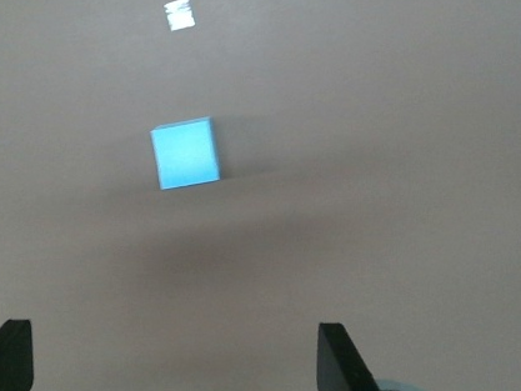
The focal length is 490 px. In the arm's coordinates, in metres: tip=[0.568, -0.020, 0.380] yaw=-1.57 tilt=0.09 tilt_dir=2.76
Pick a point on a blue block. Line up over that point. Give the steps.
Blue block: at (185, 153)
Where the gripper would land: (208, 153)
Gap right in the image: about -0.024 m
Gap up in the image: about 0.001 m
Image right, in the arm's axes = (cos(yaw), sin(yaw)) = (cos(-1.57), sin(-1.57)) = (0.001, -1.000)
Image up, in the arm's axes = (-sin(yaw), cos(yaw)) = (1.000, 0.001)
Move = gap right * image right + gap up * image up = -0.024 * (0.001, -1.000) + 0.001 * (1.000, 0.001) = (0.001, 0.024) m
New position = tip + move = (0.568, -0.020) + (0.001, 0.024) = (0.569, 0.004) m
Distance to move = sqrt(0.001^2 + 0.024^2) = 0.024 m
Already lined up (within 0.02 m)? 0.024 >= 0.02, so no
